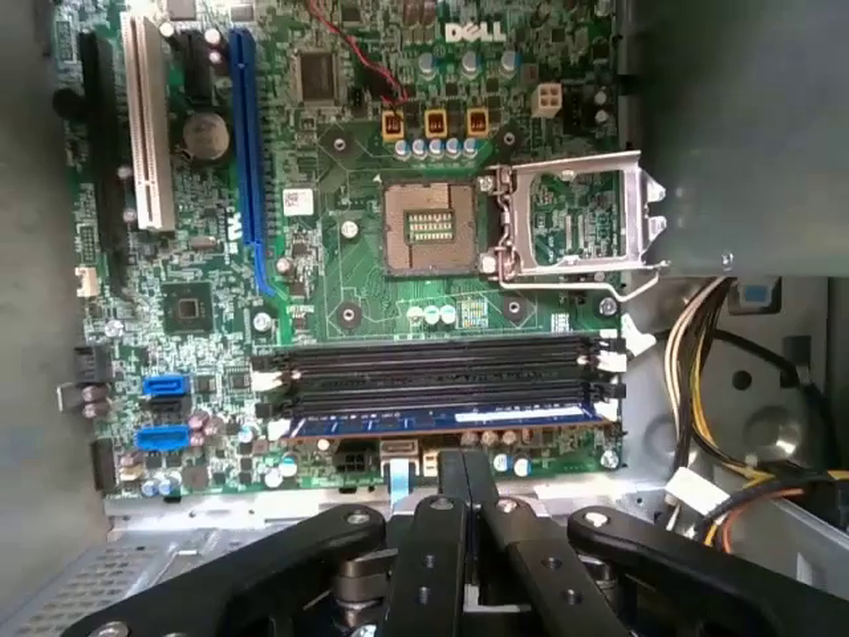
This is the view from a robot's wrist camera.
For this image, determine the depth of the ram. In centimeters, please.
Along the camera's viewing axis, the ram is 22.7 cm out.
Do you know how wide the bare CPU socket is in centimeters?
From the image, the width of the bare CPU socket is estimated at 4.0 cm.
